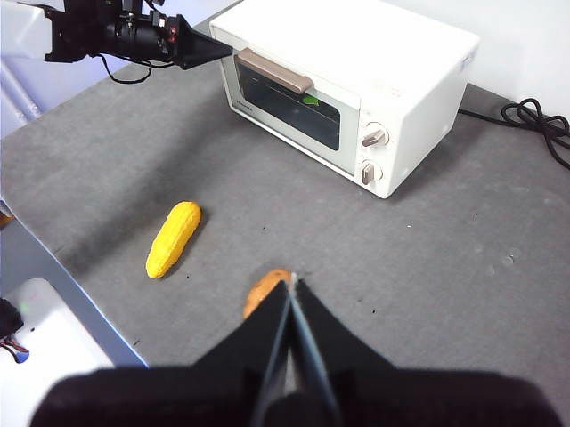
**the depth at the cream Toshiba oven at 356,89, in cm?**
The camera is 52.5 cm from the cream Toshiba oven at 356,89.

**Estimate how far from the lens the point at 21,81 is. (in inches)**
52.9 in, roughly.

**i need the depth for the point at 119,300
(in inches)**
23.2 in.

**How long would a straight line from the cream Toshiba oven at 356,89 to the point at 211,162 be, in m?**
roughly 0.321 m

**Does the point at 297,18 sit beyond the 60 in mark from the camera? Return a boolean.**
false

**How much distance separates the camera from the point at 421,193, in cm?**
It's roughly 67.1 cm from the lens.

